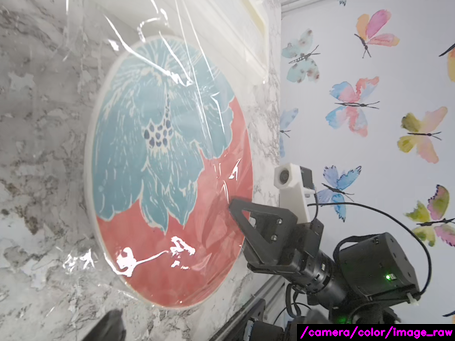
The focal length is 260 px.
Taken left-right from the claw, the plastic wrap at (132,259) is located 5.3 centimetres left.
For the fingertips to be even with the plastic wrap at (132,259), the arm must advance 7.1 centimetres.
